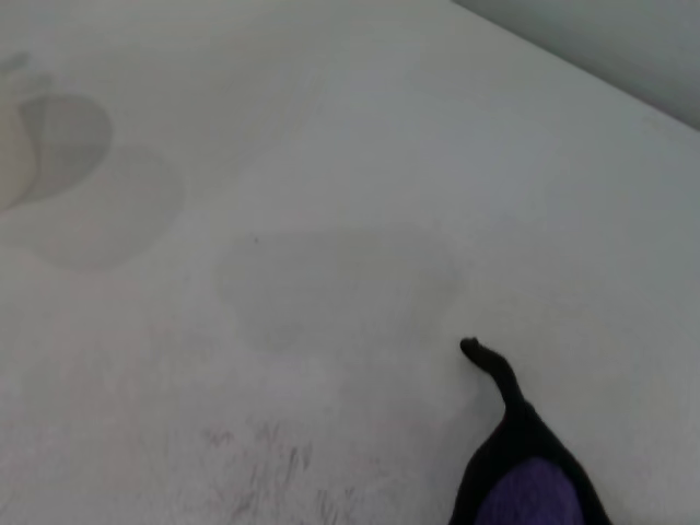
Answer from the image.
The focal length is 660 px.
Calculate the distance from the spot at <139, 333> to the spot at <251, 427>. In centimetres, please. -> 6.5 centimetres
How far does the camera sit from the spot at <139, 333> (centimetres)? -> 27.7 centimetres
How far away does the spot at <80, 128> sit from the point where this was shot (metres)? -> 0.349 metres
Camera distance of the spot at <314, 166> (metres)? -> 0.331 metres
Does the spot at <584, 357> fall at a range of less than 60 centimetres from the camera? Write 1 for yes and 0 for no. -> 1
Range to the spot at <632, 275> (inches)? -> 11.4 inches
